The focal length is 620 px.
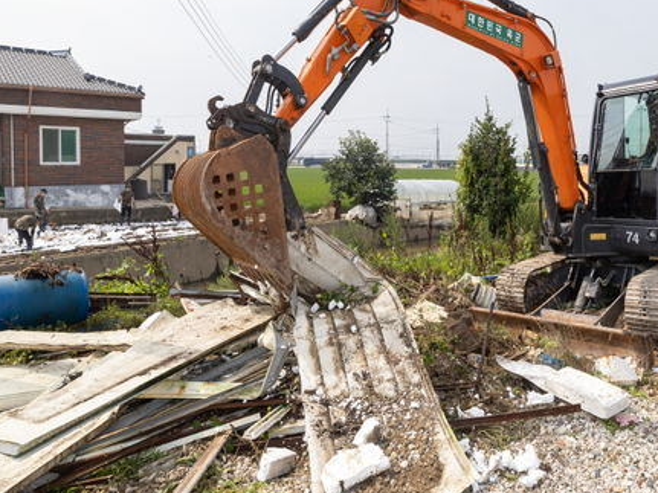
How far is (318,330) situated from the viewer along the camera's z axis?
4952 millimetres

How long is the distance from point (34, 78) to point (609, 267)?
66.9 feet

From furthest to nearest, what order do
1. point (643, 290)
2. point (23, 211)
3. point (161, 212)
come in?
point (161, 212) > point (23, 211) > point (643, 290)

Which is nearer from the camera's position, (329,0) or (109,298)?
(329,0)

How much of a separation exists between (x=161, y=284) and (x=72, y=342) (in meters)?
2.95

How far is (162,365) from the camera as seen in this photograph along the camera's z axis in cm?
461

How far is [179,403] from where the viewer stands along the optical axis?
14.9 feet

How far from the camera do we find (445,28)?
596cm

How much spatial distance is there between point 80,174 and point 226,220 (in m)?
18.6

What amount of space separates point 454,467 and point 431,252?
8.43 meters

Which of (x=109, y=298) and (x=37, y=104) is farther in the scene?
(x=37, y=104)

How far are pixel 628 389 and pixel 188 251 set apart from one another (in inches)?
388

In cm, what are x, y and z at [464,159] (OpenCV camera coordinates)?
(271, -174, 1205)

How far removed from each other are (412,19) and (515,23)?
1.21 m

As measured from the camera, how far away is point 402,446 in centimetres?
360

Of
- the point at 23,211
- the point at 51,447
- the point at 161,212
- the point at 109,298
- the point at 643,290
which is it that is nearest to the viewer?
the point at 51,447

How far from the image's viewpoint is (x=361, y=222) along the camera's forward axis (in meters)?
16.5

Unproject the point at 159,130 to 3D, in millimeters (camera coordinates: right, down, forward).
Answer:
(-9408, -6534, 34757)

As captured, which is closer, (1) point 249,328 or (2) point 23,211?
(1) point 249,328

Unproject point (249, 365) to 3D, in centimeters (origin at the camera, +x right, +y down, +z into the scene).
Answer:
(-61, 92, 497)

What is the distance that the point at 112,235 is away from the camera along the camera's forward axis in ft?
47.9

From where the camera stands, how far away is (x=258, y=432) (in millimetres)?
4177

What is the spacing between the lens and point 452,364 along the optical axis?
5108 millimetres
